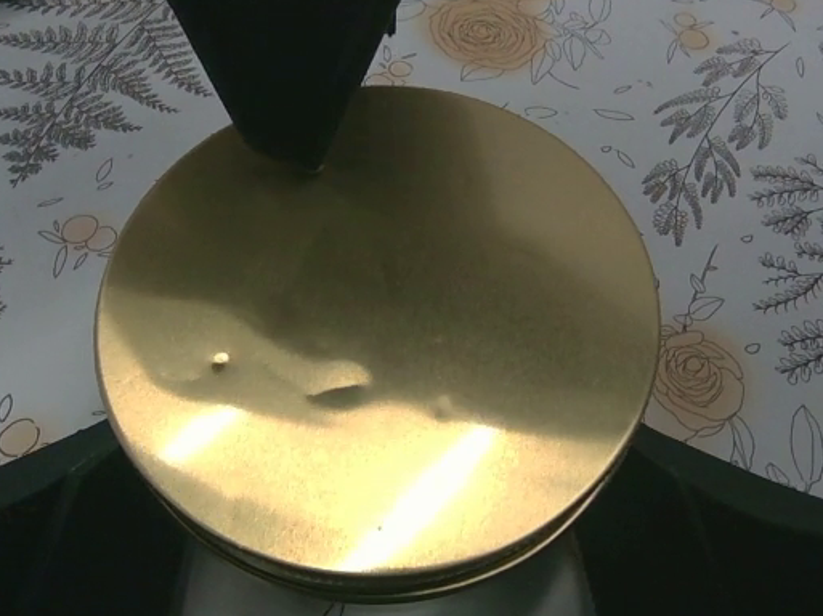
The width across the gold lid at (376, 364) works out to 0.08 m.
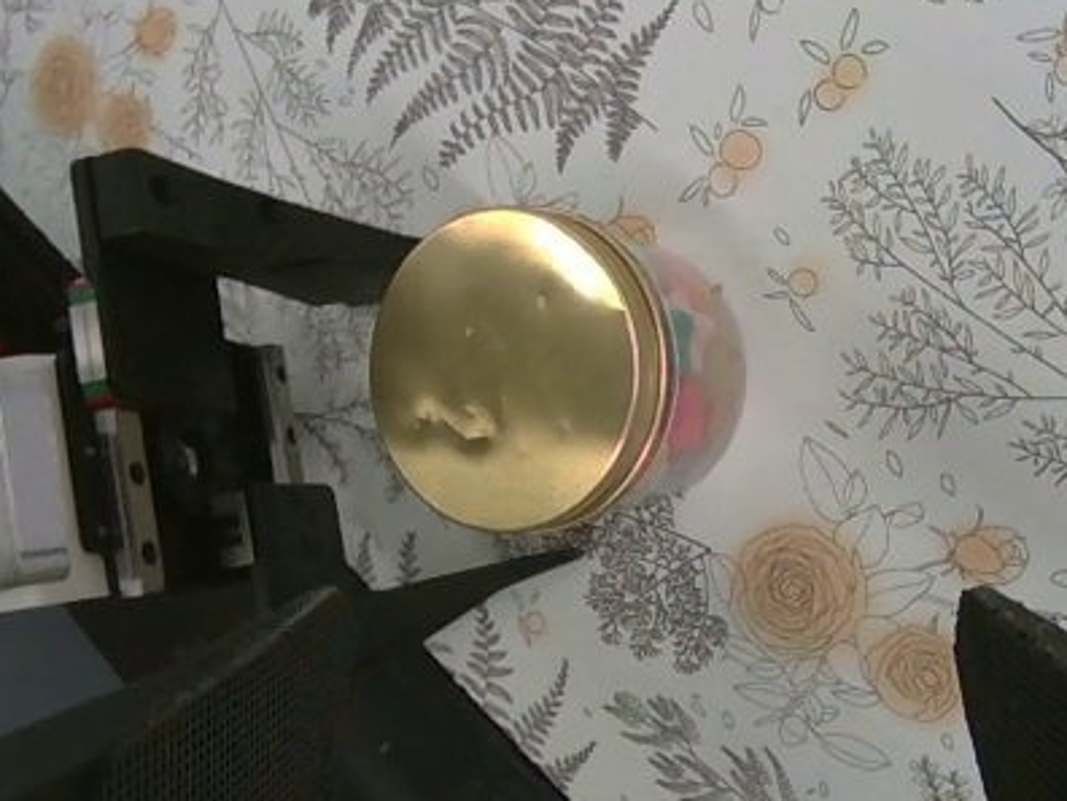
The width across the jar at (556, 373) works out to 0.10 m.
